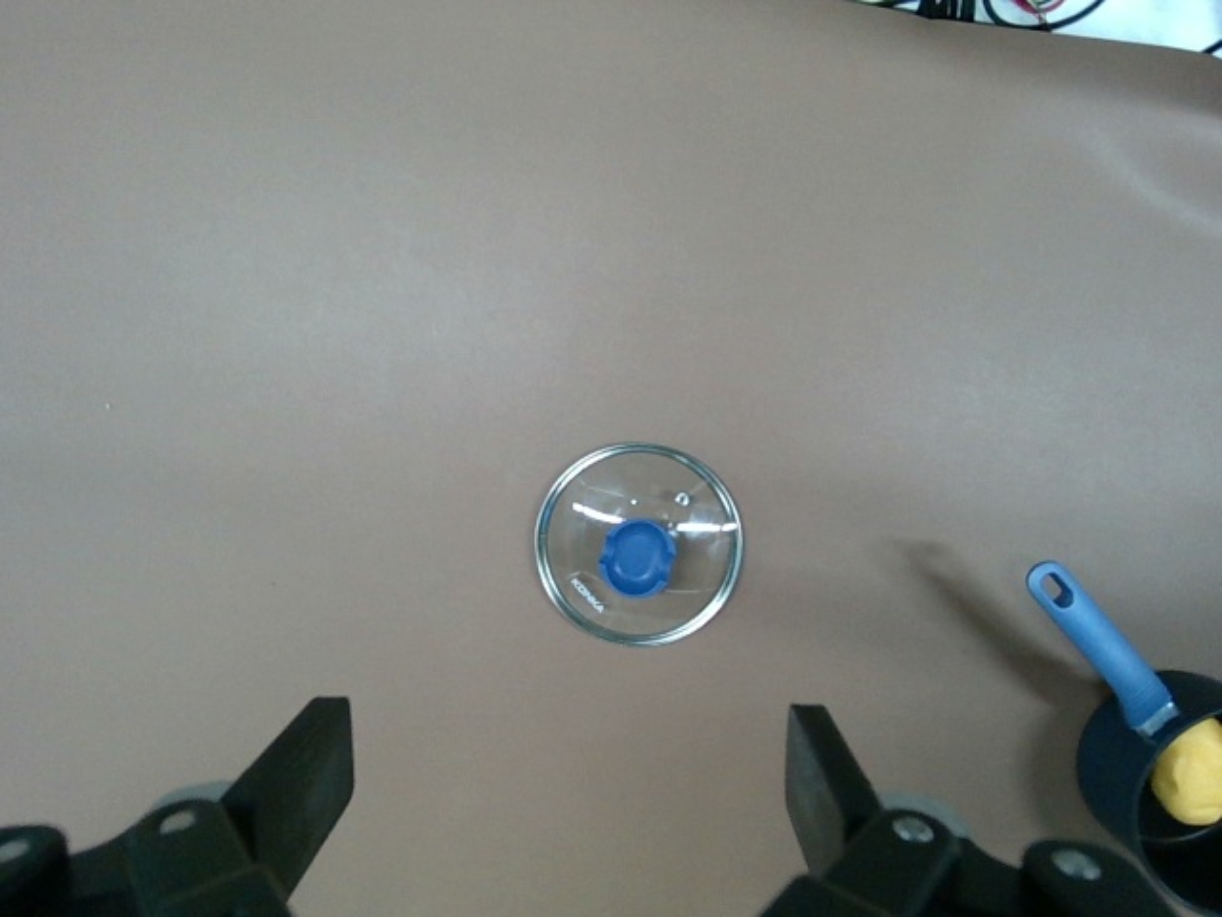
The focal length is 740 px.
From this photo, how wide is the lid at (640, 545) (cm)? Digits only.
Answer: 17.4
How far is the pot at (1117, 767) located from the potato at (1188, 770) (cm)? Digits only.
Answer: 5.5
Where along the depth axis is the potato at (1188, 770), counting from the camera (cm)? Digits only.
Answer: 57.4
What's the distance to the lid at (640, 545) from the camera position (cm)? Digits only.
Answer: 56.5
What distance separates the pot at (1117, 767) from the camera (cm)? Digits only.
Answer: 57.3
